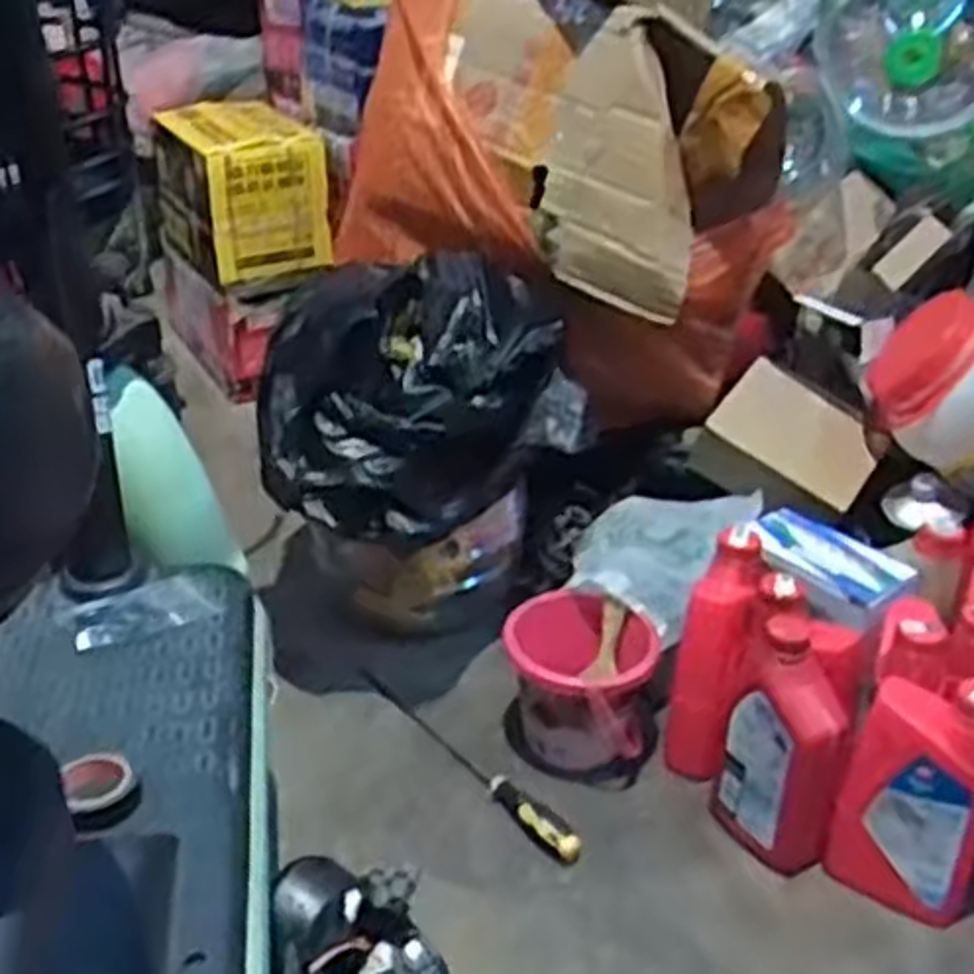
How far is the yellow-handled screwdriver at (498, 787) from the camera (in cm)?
119.4
